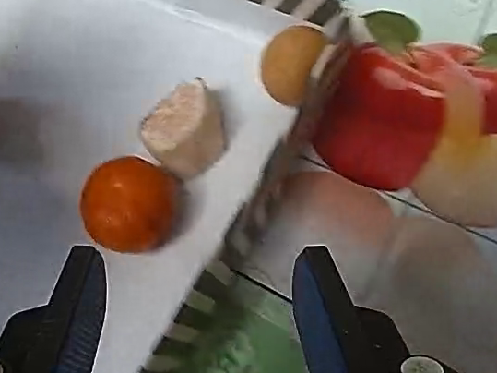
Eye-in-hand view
the orange at (126, 203) camera distance ... 18.2 centimeters
distance between the tan round fruit at (295, 49) and the orange at (126, 203) ... 7.6 centimeters
the orange at (126, 203) width estimate ... 3.2 centimeters
